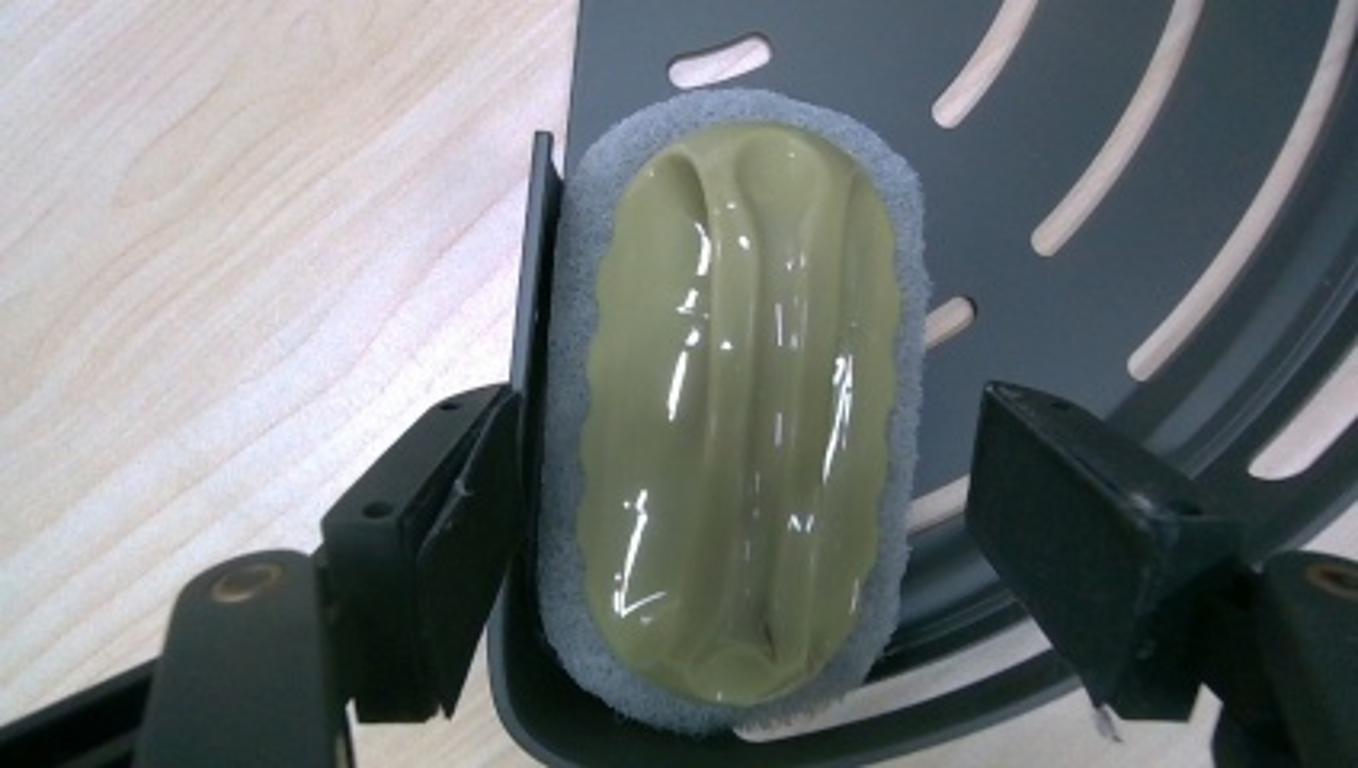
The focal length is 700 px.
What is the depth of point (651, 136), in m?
0.145
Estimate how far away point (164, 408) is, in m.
0.163
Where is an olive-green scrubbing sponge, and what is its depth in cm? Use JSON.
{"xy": [744, 398], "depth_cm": 12.6}
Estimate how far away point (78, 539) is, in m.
0.164
